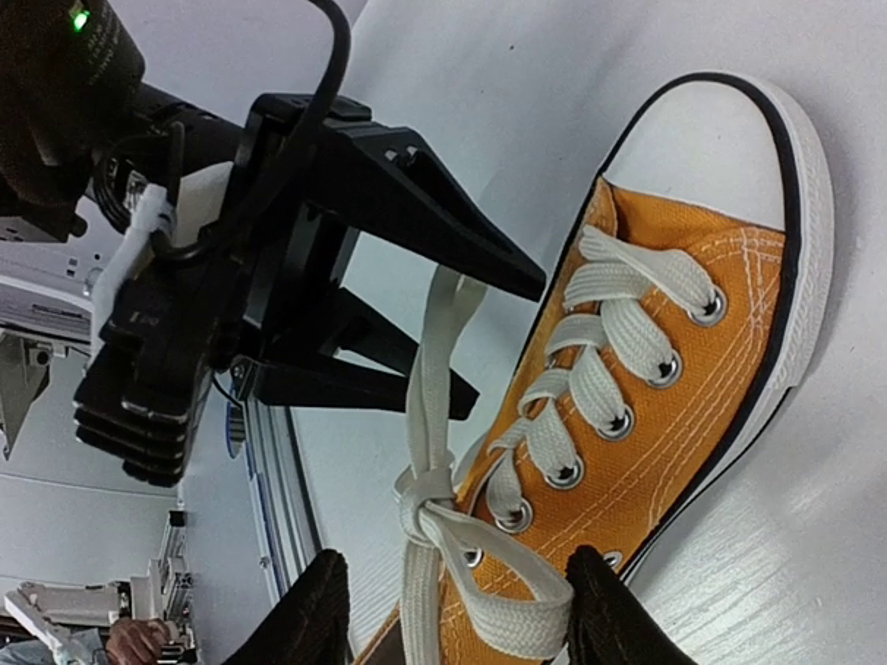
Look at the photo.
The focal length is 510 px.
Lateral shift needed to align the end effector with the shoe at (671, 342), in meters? 0.046 meters right
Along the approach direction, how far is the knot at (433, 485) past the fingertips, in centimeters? 3.0 centimeters
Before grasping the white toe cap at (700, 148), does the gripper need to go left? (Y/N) N
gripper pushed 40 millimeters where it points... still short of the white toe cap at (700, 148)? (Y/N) Y
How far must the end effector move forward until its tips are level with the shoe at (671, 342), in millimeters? 31 millimeters
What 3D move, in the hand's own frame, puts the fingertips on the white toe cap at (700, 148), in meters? 0.057 meters right, 0.075 meters up and 0.055 meters forward
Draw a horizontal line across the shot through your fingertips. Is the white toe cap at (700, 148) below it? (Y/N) N
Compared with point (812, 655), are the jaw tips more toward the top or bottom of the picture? top
